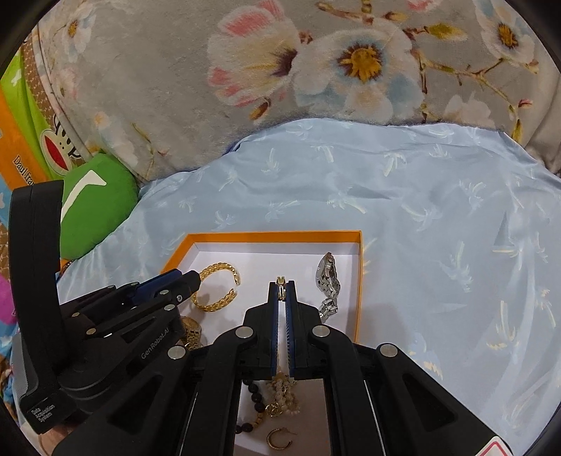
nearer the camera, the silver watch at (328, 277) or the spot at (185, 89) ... silver watch at (328, 277)
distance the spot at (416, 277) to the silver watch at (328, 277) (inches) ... 3.2
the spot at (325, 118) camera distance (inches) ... 13.0
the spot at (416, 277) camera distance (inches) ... 6.5
